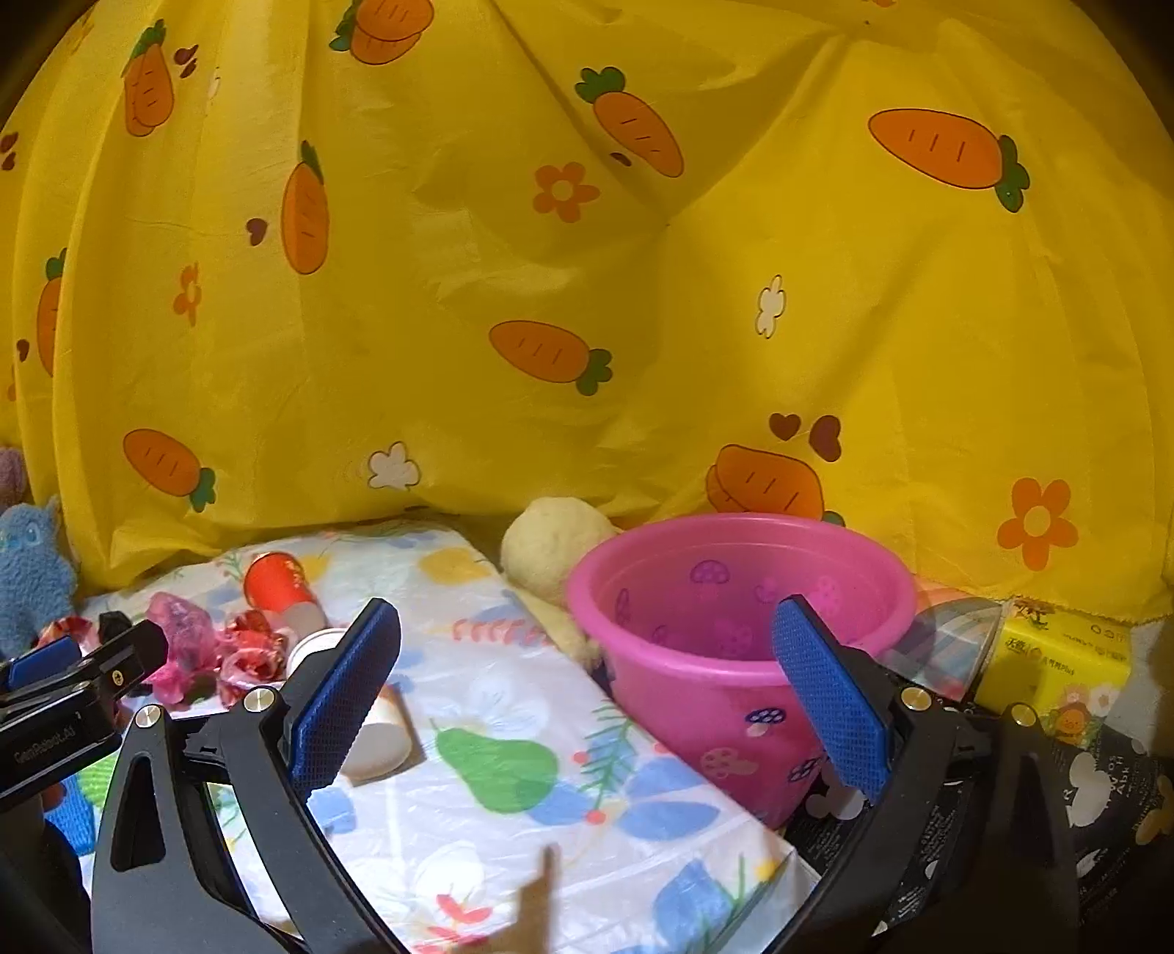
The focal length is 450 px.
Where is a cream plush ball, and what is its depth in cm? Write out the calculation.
Position in the image: (556, 531)
Edge pixels: (523, 587), (582, 501)
Span in the image = sqrt((582 - 523)^2 + (587 - 501)^2) = 104 px
Real span: about 12.5 cm
Distance from the camera = focal length * real span / span in the image = 450 * 12.5 / 104 = 54.1 cm
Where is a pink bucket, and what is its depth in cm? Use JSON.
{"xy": [679, 601], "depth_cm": 40.6}
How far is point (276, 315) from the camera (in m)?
0.38
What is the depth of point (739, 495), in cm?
54.1
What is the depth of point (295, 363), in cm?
40.1
